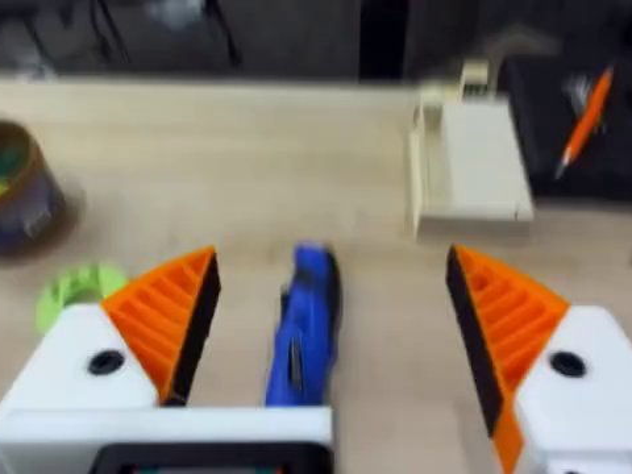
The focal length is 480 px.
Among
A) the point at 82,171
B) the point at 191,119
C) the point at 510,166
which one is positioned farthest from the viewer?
the point at 191,119

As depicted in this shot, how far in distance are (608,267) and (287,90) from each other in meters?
0.461

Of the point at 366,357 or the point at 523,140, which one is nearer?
the point at 366,357

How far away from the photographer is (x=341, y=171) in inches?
22.99

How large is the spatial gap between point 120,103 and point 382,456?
1.864 ft

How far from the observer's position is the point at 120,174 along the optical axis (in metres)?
0.594

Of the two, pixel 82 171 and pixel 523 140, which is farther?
pixel 82 171

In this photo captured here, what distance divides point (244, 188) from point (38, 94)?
369mm

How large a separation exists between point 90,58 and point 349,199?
2.136 meters

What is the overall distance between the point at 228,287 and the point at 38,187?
21.5 cm

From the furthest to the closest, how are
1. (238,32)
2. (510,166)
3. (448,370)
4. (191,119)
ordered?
(238,32) → (191,119) → (510,166) → (448,370)

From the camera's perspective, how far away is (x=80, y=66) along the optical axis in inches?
86.48

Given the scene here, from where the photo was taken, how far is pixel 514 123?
1.888 ft

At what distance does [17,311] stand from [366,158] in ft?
1.357

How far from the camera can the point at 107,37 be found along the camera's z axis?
2258mm

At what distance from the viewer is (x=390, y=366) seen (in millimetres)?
438

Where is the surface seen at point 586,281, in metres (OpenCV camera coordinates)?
(0.273, 0.045, 0.482)

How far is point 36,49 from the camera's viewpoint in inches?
85.73

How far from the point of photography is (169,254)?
51.9 centimetres

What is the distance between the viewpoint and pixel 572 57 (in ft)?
2.011

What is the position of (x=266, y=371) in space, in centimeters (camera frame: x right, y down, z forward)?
(-4.5, 12.2, 43.9)

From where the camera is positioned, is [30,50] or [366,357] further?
[30,50]

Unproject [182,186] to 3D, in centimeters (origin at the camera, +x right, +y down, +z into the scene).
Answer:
(-16.0, -6.1, 57.9)
